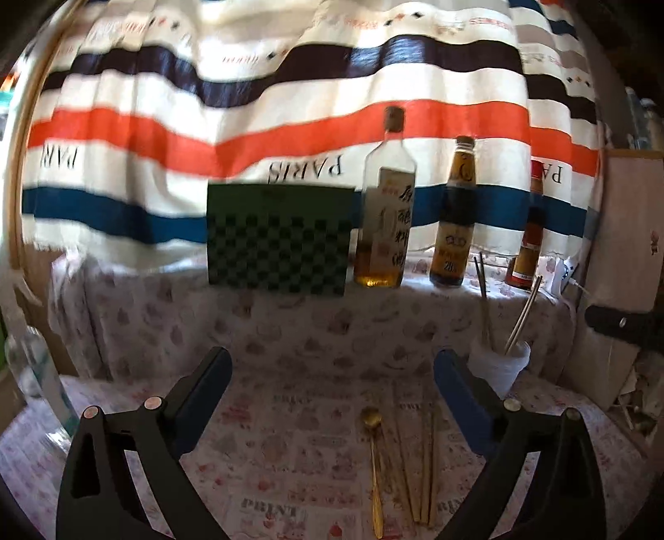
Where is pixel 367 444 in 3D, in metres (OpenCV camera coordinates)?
(0.043, 0.193, 0.248)

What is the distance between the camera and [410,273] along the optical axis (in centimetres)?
41.8

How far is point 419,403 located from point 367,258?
0.221m

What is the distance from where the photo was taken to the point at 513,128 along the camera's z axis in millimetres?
263

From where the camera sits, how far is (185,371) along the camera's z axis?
345mm

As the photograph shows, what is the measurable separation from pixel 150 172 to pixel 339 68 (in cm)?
31.6

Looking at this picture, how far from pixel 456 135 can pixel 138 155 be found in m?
0.488

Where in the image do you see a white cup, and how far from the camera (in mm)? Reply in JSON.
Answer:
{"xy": [500, 366], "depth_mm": 260}

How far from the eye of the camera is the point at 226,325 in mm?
332

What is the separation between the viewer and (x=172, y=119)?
273 mm

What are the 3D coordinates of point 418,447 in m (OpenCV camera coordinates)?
(0.104, 0.201, 0.241)

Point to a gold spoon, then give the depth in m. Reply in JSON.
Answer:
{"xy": [374, 449], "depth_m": 0.240}

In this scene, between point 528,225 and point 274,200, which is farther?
point 528,225

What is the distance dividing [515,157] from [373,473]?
1.500 ft

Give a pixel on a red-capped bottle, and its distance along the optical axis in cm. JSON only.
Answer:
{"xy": [529, 237], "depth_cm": 36.4}

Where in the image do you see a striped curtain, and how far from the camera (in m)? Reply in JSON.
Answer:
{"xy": [291, 104], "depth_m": 0.296}

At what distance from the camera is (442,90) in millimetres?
293

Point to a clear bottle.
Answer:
(33,374)

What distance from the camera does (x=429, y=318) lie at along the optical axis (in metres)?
0.348

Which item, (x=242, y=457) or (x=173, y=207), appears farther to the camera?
(x=173, y=207)

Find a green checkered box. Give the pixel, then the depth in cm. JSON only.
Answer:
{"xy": [282, 241], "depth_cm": 28.5}

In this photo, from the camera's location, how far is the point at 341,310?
334 millimetres

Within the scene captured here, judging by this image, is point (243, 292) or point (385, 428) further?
point (243, 292)
